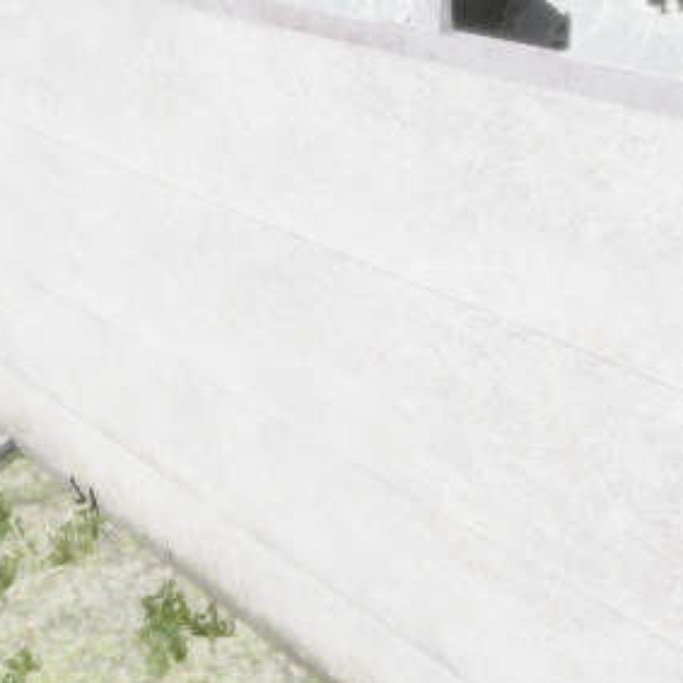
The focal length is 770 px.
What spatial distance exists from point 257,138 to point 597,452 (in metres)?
1.89

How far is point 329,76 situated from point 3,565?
17.6ft

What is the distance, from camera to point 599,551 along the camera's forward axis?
3.50 metres

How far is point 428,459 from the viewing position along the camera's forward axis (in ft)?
12.7

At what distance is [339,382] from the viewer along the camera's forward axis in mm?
3940

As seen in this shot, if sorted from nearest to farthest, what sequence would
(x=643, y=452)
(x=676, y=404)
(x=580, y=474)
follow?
(x=676, y=404) < (x=643, y=452) < (x=580, y=474)

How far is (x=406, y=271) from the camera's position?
3.20m

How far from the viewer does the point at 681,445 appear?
289cm

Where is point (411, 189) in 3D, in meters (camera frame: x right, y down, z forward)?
(0.27, -0.60, 2.92)

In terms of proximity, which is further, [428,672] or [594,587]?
[428,672]

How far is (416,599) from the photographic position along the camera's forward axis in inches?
184

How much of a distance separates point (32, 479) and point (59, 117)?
444 centimetres

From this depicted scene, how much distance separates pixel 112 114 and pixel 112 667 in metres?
4.34

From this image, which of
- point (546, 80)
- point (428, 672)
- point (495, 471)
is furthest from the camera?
point (428, 672)

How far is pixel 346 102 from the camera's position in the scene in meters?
2.86

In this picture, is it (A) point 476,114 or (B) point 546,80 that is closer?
(B) point 546,80

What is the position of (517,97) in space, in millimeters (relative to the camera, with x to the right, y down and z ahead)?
(575, -805, 2423)

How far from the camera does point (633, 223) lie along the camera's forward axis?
246 centimetres

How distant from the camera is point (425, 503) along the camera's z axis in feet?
13.4

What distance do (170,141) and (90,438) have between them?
3487mm

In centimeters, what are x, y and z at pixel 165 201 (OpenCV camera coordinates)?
(-92, -75, 396)

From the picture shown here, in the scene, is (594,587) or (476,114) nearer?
(476,114)

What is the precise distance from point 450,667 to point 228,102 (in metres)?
3.46
